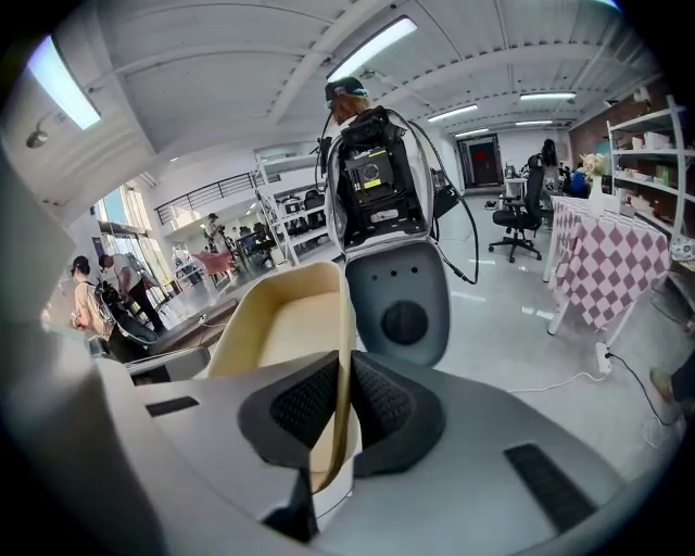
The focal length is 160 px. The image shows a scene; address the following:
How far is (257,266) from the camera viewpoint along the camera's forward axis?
10.597 feet

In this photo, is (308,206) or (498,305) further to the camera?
(308,206)

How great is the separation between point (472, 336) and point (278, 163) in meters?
2.877

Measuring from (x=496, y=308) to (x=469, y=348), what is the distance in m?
0.468

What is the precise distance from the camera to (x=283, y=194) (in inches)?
89.89

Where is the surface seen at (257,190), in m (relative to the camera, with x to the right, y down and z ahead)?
(-1.454, -1.342, 2.223)

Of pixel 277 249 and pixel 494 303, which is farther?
pixel 277 249

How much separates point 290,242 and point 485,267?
249.3cm

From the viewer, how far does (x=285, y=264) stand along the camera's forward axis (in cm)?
245.3

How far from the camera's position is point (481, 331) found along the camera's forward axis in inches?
37.01

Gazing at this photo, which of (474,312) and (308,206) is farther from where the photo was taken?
(308,206)

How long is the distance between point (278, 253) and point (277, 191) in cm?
97.9

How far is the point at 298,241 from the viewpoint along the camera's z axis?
7.577 ft

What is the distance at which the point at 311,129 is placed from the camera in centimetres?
253.4

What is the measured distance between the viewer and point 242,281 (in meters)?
2.643

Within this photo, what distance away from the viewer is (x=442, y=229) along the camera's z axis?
294.6 centimetres

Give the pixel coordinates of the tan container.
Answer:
[285,315]

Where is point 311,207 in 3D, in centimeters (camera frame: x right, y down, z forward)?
(-73.7, -128.4, 294.2)
